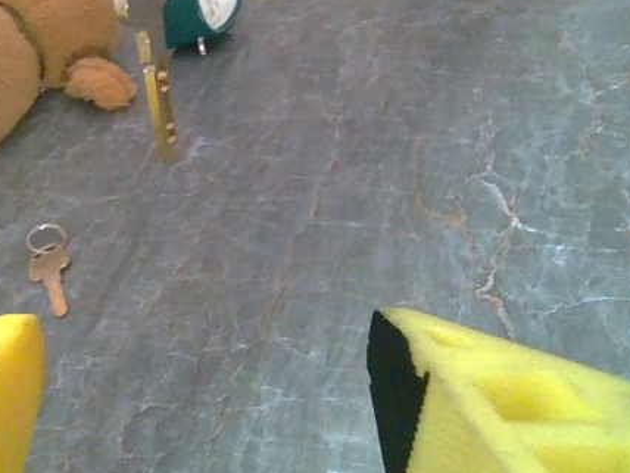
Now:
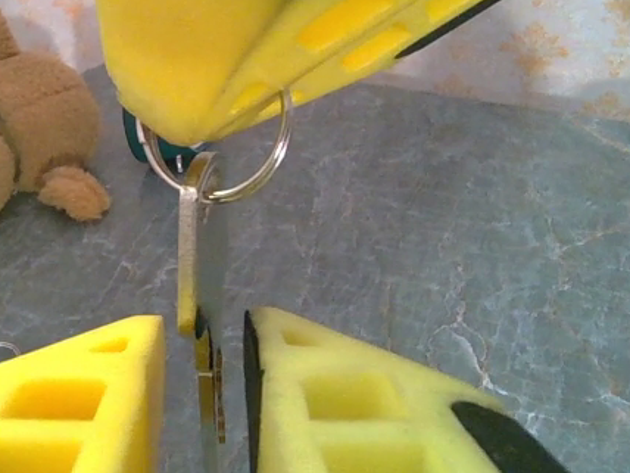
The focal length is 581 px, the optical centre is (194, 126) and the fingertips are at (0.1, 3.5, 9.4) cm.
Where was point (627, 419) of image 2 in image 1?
out of view
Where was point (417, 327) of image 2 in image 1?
[446, 179]
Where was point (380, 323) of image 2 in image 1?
[410, 178]
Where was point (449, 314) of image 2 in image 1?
[479, 164]
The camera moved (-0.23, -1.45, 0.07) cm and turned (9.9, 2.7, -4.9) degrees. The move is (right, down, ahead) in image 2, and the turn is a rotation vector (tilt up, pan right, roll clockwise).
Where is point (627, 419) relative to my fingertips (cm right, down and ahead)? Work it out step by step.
In image 1: out of view, so can't triangulate
Depth by eye ≈ 24.9 cm
Right of the camera ≈ 18.8 cm
Down from the camera ≈ 12.7 cm
From the fingertips = (right, down, depth) - fingertips = (18.8, 12.7, 24.9) - (0.1, 3.5, 9.4) = (18.7, 9.2, 15.5) cm
Between the fingers? no
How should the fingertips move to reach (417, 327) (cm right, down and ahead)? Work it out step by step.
In image 1: (446, 179)
Lens distortion: small, but the shift is too small to rely on once the turn is undone
Depth by eye ≈ 30.9 cm
Right of the camera ≈ 12.0 cm
Down from the camera ≈ 10.8 cm
From the fingertips = (right, down, depth) - fingertips = (12.0, 10.8, 30.9) - (0.1, 3.5, 9.4) = (11.9, 7.3, 21.5) cm
Between the fingers? no
